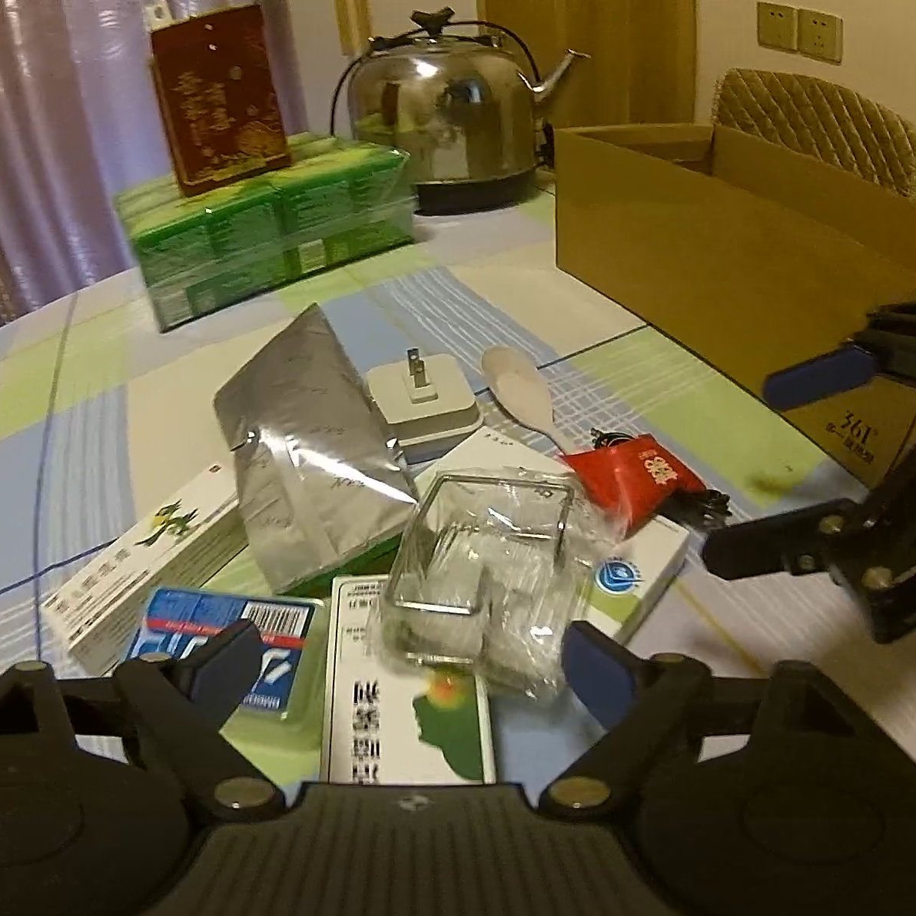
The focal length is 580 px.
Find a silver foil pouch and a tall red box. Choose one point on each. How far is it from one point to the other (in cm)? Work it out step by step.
Silver foil pouch: at (299, 445), depth ≈ 26.4 cm
Tall red box: at (218, 94), depth ≈ 39.5 cm
Difference across the image ≈ 34.7 cm
Depth difference = 39.5 − 26.4 = 13.1 cm
Straight-line distance = √(difference across the image² + depth difference²) = √(34.7² + 13.1²) = 37.1 cm
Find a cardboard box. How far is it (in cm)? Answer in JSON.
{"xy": [760, 252], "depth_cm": 27.2}
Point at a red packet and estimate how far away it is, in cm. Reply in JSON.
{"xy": [635, 476], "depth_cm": 23.4}
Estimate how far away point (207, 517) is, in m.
0.268
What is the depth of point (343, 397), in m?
0.286
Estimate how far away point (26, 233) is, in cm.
106.6
